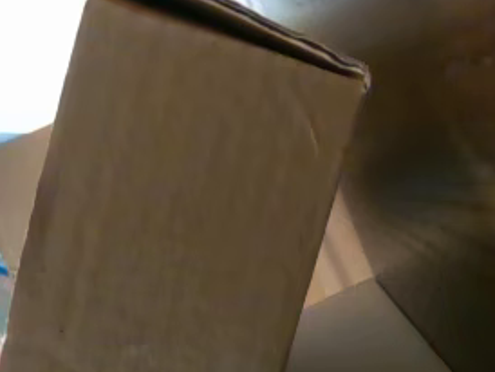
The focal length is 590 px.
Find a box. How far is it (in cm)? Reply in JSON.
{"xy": [210, 102], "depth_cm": 7.3}
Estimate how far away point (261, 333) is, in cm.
8.2
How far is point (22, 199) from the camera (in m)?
0.982
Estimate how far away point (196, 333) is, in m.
0.081
